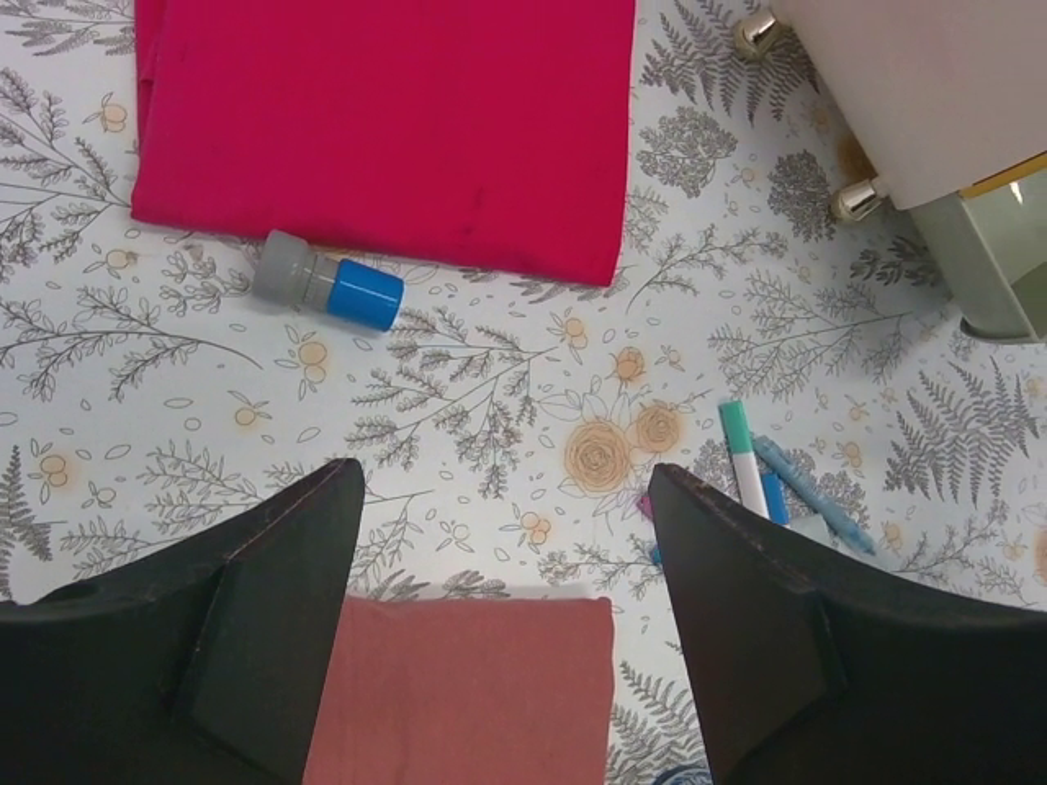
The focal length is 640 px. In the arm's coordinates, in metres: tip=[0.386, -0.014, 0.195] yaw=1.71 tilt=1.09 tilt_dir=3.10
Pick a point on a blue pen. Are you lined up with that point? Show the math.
Blue pen: at (769, 450)
Where the gripper would land if lowered vertically: (390, 495)
Gap right in the picture ≈ 0.221 m
Gap up in the picture ≈ 0.030 m
Picture right, in the arm's axes = (cos(yaw), sin(yaw)) = (cos(1.71), sin(1.71)) = (-0.139, 0.990)
Picture up, in the arm's axes = (-sin(yaw), cos(yaw)) = (-0.990, -0.139)
Move = gap right * picture right + gap up * picture up = 0.221 * (-0.139, 0.990) + 0.030 * (-0.990, -0.139) = (-0.060, 0.215) m
New position = tip + move = (0.386, -0.014) + (-0.060, 0.215) = (0.326, 0.201) m
Length of the move = sqrt((-0.060)^2 + 0.215^2) = 0.223 m
Lined up (within 0.02 m)? 0.223 >= 0.02, so no
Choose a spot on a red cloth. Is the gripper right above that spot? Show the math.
Red cloth: at (452, 131)
Where the gripper would land if lowered vertically: (390, 495)
Gap right in the picture ≈ 0.020 m
Gap up in the picture ≈ 0.183 m
Picture right, in the arm's axes = (cos(yaw), sin(yaw)) = (cos(1.71), sin(1.71)) = (-0.139, 0.990)
Picture up, in the arm's axes = (-sin(yaw), cos(yaw)) = (-0.990, -0.139)
Move = gap right * picture right + gap up * picture up = 0.020 * (-0.139, 0.990) + 0.183 * (-0.990, -0.139) = (-0.184, -0.006) m
New position = tip + move = (0.386, -0.014) + (-0.184, -0.006) = (0.202, -0.020) m
Length of the move = sqrt((-0.184)^2 + (-0.006)^2) = 0.184 m
Lined up (within 0.02 m)? 0.184 >= 0.02, so no
